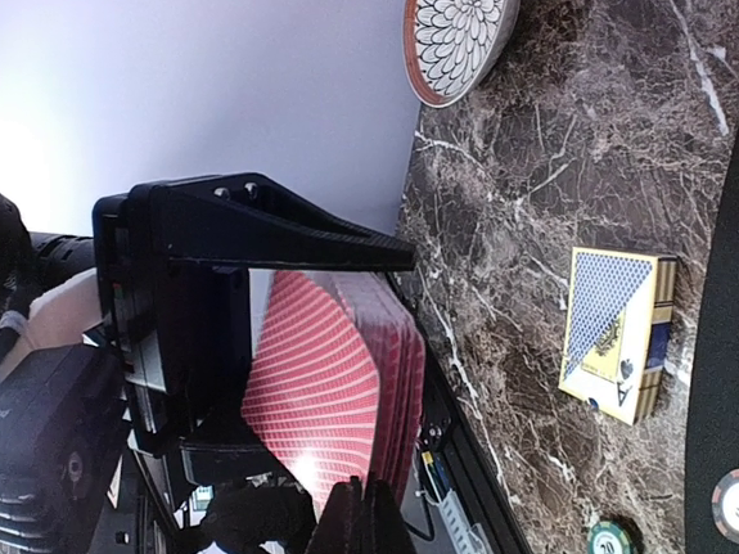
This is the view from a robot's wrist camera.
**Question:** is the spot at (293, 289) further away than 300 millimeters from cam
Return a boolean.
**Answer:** false

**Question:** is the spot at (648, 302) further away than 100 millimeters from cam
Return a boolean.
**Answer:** true

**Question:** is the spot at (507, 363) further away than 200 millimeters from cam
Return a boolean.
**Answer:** true

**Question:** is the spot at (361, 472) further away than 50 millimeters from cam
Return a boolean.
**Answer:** true

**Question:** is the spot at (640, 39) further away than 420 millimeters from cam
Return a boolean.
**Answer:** false

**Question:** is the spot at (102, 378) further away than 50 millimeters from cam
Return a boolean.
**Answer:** true

